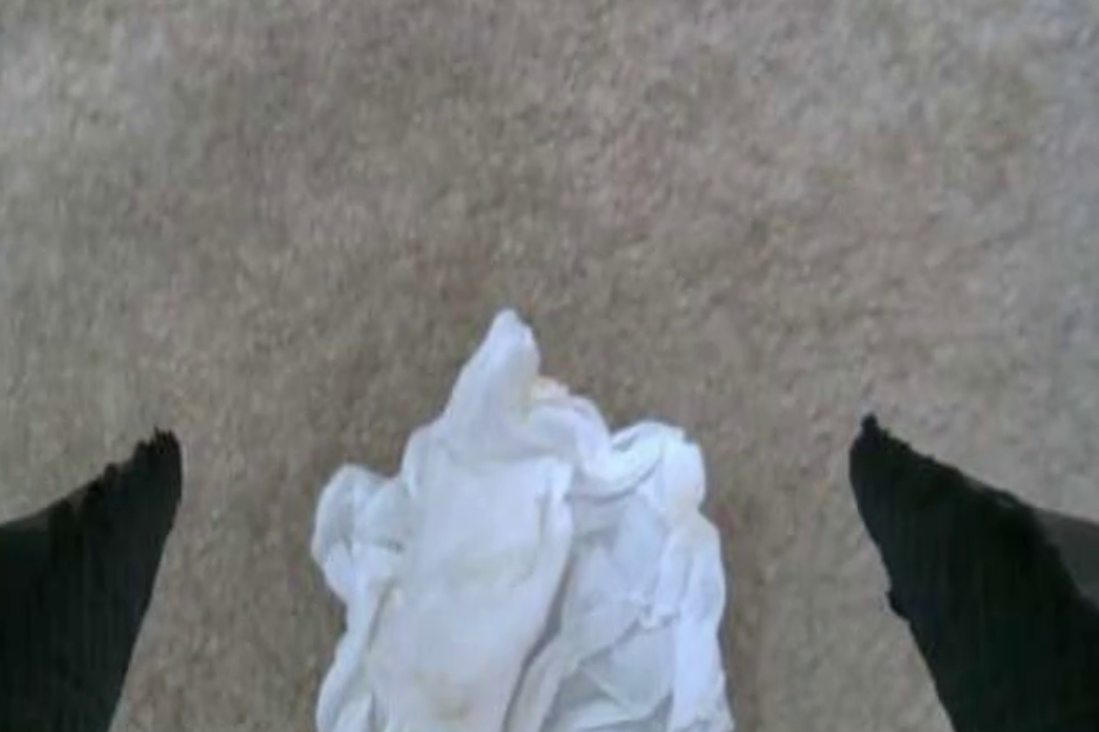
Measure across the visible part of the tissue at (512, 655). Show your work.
True size ≈ 7.8 cm
Edge pixels: (334, 654), (723, 658)
Size in pixels = √((723 − 334)² + (658 − 654)²) = 389 px
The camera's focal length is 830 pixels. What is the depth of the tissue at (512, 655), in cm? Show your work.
Depth = focal length × true size / size in pixels = 830 × 7.8 / 389 = 16.6 cm
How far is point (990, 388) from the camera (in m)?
0.18
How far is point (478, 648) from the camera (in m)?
0.17
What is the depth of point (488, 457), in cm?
16.9
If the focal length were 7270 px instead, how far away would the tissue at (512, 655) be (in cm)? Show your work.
Depth = focal length × true size / size in pixels = 7270 × 7.8 / 389 = 145.8 cm
